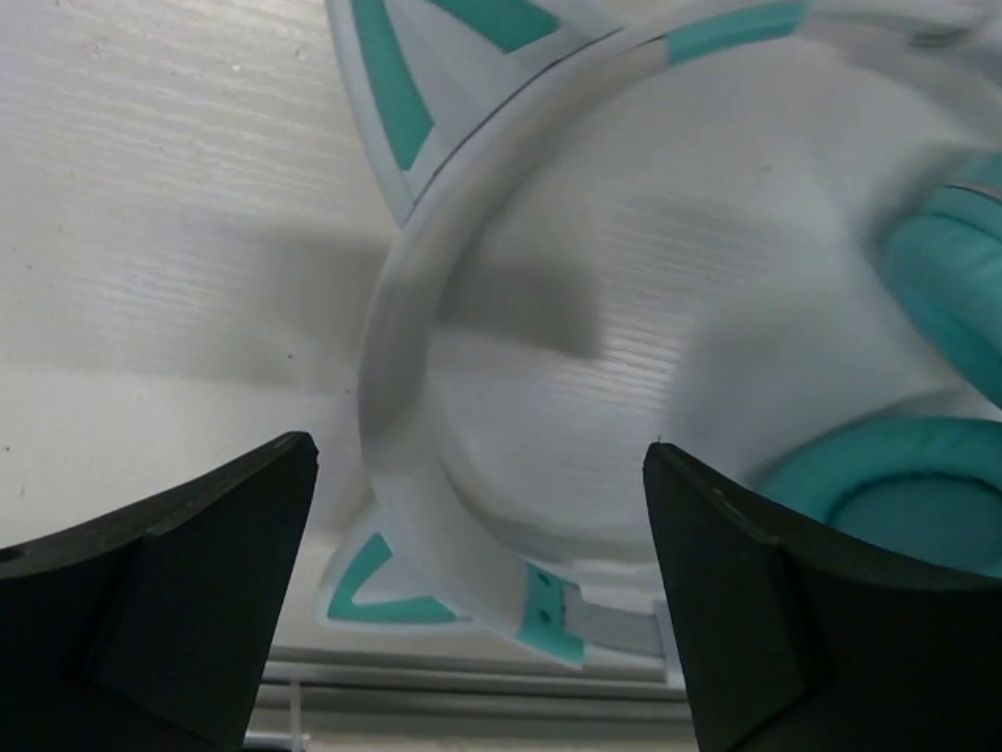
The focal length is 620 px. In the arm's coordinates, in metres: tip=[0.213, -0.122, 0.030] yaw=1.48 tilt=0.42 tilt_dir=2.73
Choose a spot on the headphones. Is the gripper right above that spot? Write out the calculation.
Headphones: pixel (436, 572)
Going straight down, the gripper lands at: (467, 402)
Error right in the image ≈ -0.011 m
Error up in the image ≈ -0.037 m
Image right, in the arm's axes = (cos(yaw), sin(yaw)) = (cos(1.48), sin(1.48)) = (0.091, 0.996)
Image up, in the arm's axes = (-sin(yaw), cos(yaw)) = (-0.996, 0.091)
Move = error right × image right + error up × image up = -0.011 × (0.091, 0.996) + (-0.037) × (-0.996, 0.091) = (0.036, -0.014) m
Goal = tip + move = (0.213, -0.122) + (0.036, -0.014) = (0.249, -0.136) m
Distance to move = √(0.036² + (-0.014)²) = 0.039 m
Lined up (within 0.02 m)? 0.039 ≥ 0.02, so no
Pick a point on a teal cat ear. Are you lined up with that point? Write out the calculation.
Teal cat ear: pixel (404, 85)
Going straight down, the gripper lands at: (467, 402)
Error right in the image ≈ -0.011 m
Error up in the image ≈ 0.080 m
Image right, in the arm's axes = (cos(yaw), sin(yaw)) = (cos(1.48), sin(1.48)) = (0.091, 0.996)
Image up, in the arm's axes = (-sin(yaw), cos(yaw)) = (-0.996, 0.091)
Move = error right × image right + error up × image up = -0.011 × (0.091, 0.996) + 0.080 × (-0.996, 0.091) = (-0.081, -0.004) m
Goal = tip + move = (0.213, -0.122) + (-0.081, -0.004) = (0.132, -0.126) m
Distance to move = √((-0.081)² + (-0.004)²) = 0.081 m
Lined up (within 0.02 m)? 0.081 ≥ 0.02, so no
